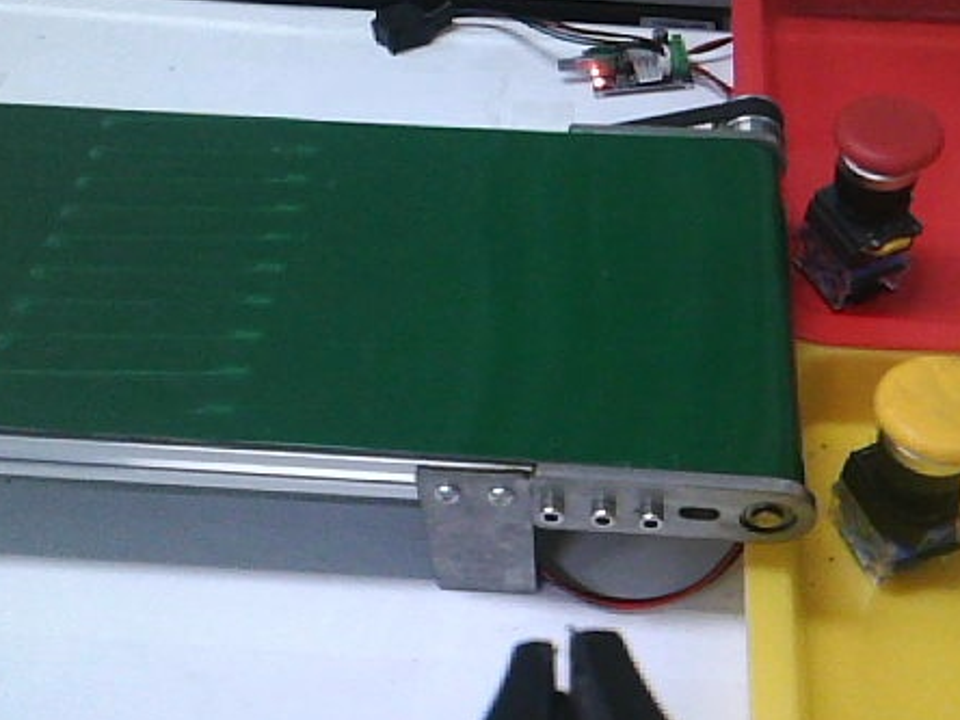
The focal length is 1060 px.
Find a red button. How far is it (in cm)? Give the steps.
Pixel: (889, 135)
Edges: (835, 136), (943, 136)
Size in the image = 943 - 835 = 108 px
Actual size ≈ 3.7 cm
Depth = focal length × actual size / size in the image = 1060 × 3.7 / 108 = 36.3 cm
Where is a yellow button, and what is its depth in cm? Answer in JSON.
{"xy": [941, 411], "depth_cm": 30.4}
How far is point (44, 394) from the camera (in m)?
0.316
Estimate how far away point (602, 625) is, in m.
0.352
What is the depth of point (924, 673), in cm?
33.8
